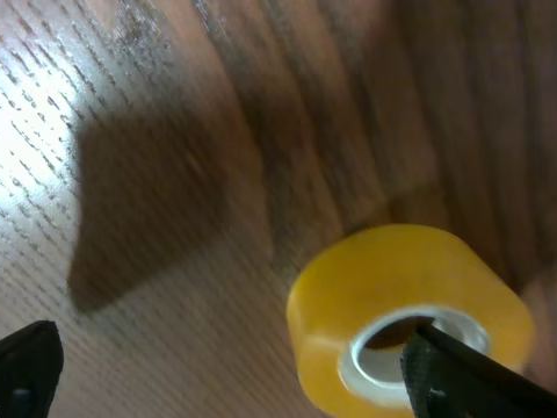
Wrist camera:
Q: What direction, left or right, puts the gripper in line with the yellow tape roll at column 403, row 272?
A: Right
